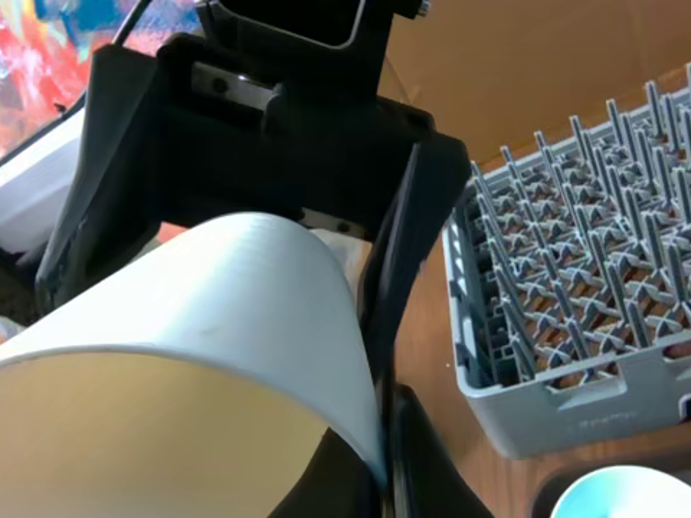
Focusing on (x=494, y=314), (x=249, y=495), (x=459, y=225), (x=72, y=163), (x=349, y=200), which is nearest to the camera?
(x=249, y=495)

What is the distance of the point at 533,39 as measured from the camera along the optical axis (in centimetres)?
76.9

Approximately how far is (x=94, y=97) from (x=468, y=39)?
0.777 m

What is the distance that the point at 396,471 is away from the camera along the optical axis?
63 mm

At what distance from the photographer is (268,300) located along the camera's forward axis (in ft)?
0.287

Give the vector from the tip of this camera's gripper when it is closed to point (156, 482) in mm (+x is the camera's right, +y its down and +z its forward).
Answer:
(-51, 20, 21)

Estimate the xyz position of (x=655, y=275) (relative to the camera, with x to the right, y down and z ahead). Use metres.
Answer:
(0.343, 0.018, 0.494)

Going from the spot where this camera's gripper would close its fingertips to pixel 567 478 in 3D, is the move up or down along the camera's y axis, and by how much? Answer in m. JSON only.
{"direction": "down", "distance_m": 0.162}

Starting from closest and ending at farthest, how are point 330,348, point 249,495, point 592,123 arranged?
point 330,348 → point 249,495 → point 592,123

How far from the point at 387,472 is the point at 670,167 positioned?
66.9 cm

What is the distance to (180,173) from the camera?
0.172m

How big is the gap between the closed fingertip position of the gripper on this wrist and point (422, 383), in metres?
0.515

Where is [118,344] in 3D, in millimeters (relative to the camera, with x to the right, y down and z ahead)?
(-31, 12, 66)

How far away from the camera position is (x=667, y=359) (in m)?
0.356

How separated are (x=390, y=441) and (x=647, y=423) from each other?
43.1 cm

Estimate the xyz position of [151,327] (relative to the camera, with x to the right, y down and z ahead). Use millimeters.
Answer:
(-28, 10, 70)

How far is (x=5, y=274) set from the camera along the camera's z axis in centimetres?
35.5

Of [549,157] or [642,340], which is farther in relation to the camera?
[549,157]

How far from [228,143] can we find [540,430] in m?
0.389

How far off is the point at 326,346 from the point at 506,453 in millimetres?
434

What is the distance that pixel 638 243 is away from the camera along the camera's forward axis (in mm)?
536

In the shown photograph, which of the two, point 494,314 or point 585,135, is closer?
point 494,314

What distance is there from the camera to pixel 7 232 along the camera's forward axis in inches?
13.59

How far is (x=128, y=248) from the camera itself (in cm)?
15.2

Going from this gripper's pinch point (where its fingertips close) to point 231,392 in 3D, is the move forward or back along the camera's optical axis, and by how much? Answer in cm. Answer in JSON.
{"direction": "forward", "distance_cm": 2.7}

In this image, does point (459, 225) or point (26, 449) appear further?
point (459, 225)

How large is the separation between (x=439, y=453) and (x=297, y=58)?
5.36 inches
